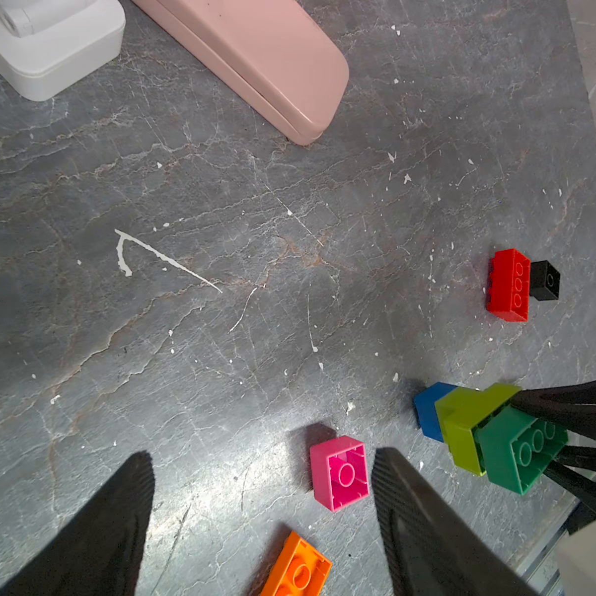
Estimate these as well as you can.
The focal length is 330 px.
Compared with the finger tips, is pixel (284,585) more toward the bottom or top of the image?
Bottom
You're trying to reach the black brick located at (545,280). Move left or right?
Right
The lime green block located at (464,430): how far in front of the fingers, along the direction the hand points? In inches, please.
3.6in
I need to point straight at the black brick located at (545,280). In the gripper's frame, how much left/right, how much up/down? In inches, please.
Right 12.0in, down 2.8in
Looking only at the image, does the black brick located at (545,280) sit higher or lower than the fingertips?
Higher
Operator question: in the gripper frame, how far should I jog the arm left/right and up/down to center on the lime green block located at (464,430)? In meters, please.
Right 0.130m, down 0.088m
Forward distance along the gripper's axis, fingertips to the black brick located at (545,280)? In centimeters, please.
26.1cm
